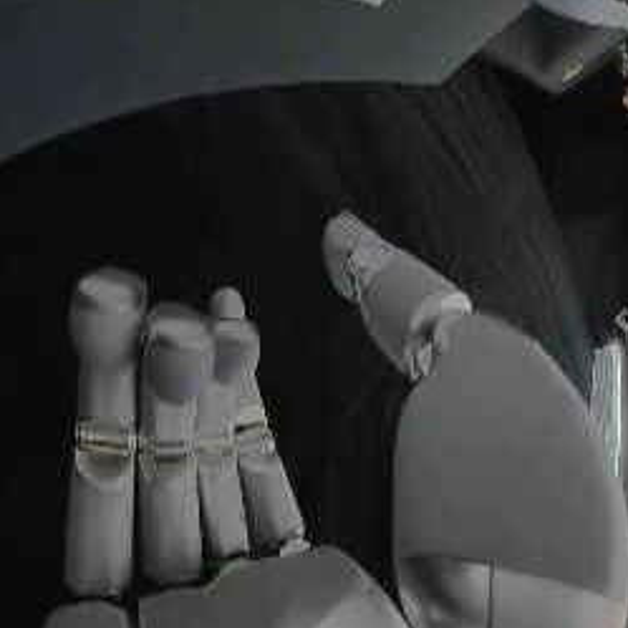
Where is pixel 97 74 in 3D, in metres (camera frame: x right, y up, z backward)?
(-0.168, 0.155, -0.214)

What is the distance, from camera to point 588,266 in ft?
8.29

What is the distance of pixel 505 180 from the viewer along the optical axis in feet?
6.29

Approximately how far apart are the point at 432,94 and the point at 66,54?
5.442 ft

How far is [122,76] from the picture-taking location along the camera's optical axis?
0.777 ft

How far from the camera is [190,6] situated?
22.0cm

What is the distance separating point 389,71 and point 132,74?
0.47 metres

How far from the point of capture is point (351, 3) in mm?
329

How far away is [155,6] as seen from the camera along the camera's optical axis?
0.20m

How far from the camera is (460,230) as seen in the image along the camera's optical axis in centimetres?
140.8

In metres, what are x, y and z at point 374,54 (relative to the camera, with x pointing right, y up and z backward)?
(0.093, 0.325, -0.475)

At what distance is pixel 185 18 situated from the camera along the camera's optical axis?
22.8 cm

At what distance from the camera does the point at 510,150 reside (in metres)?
2.12

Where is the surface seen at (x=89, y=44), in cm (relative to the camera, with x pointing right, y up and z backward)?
(-15.8, 15.9, -18.6)
